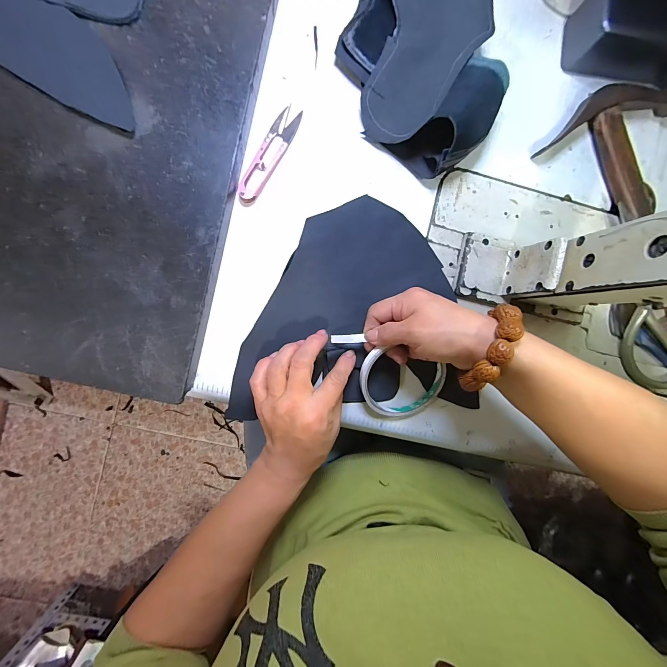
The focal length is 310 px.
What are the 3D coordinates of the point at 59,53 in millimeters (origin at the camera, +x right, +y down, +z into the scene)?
(-223, -228, 253)

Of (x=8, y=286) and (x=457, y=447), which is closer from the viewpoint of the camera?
(x=8, y=286)

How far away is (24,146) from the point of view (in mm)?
257

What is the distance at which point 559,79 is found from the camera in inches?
13.08

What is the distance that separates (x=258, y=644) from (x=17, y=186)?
1.241 feet

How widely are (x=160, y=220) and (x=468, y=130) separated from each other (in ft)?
0.92

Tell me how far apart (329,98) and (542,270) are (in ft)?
0.85

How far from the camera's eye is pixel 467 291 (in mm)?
318

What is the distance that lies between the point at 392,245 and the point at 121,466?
3.866 ft

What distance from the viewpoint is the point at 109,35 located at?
0.26 m

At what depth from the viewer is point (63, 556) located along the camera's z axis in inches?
40.52

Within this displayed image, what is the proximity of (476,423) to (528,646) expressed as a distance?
7.69 inches

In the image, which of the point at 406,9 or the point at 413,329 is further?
the point at 406,9

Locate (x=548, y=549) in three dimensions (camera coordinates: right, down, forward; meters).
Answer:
(0.718, 0.721, 1.037)

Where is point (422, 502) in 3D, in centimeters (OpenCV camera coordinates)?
(9.4, 17.8, 32.8)

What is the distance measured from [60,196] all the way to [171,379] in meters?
0.18

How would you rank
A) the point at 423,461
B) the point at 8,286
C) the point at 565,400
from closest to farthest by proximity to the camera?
the point at 565,400 < the point at 8,286 < the point at 423,461

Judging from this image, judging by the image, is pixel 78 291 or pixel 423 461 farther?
pixel 423 461

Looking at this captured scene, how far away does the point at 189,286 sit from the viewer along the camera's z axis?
0.905 feet

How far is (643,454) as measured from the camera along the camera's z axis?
20.5 cm

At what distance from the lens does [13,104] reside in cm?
25.4

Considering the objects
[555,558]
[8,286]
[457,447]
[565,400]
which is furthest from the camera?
[555,558]

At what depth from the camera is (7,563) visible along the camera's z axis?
3.364ft
